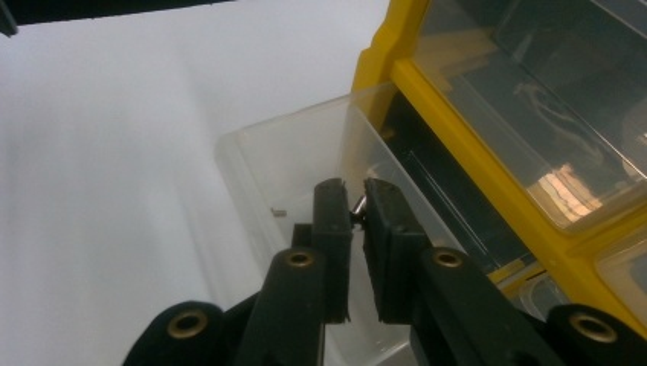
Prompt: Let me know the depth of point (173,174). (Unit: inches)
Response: It's roughly 10.3 in from the lens.

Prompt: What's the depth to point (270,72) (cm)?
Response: 33.6 cm or so.

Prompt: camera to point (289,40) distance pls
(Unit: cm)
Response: Looks like 36.7 cm.

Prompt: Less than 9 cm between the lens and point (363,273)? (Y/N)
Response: N.

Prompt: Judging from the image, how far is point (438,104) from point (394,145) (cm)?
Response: approx 9.4 cm

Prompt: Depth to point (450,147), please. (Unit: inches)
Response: Its depth is about 6.2 in.

